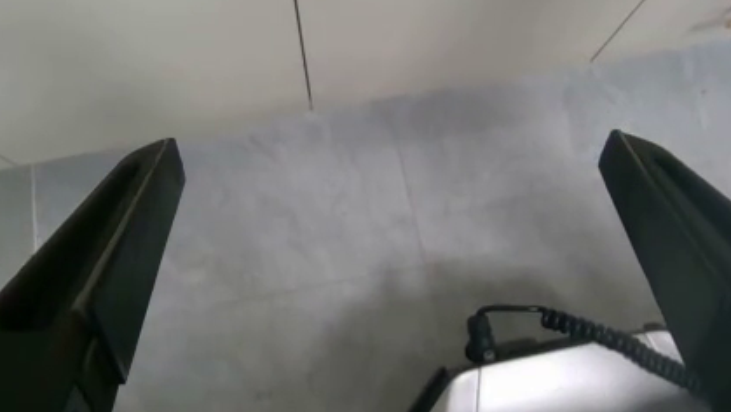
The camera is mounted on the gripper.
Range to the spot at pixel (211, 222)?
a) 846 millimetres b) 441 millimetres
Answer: a)
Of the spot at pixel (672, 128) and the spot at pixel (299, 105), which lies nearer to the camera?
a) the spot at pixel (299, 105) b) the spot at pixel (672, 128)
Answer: a)
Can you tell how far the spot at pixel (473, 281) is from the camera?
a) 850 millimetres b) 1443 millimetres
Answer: a)
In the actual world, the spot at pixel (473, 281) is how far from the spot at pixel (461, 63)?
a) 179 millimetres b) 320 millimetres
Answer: b)
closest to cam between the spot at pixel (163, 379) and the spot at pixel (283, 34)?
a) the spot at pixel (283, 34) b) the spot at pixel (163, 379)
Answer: a)
